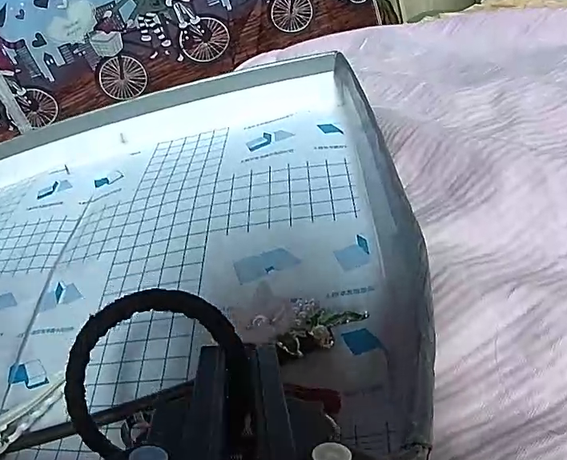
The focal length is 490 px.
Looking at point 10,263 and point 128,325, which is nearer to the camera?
point 128,325

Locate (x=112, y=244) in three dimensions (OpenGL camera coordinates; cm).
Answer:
(-8.8, -0.7, -24.2)

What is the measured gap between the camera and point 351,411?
0.472 ft

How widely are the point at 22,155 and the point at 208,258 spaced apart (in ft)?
0.675

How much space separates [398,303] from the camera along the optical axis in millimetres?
164

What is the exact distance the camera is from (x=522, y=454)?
116mm

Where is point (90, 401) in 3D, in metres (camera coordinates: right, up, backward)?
(-0.072, -0.066, -0.169)

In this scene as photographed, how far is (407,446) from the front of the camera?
0.102 meters

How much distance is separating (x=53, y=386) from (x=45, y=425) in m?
0.018

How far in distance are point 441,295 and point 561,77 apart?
177mm

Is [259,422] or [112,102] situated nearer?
[259,422]

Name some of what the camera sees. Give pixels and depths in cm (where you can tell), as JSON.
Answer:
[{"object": "pink flower brooch", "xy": [283, 320], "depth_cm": 17.9}, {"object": "tray", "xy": [388, 179], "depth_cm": 18.5}, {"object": "black hair tie", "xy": [115, 320]}]

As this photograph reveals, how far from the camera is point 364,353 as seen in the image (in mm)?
160

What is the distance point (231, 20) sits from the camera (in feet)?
2.882

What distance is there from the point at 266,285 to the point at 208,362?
0.283 ft

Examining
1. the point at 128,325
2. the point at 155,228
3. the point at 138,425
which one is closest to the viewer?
the point at 138,425

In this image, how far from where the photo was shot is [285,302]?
186 mm

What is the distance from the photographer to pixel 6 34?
754 millimetres
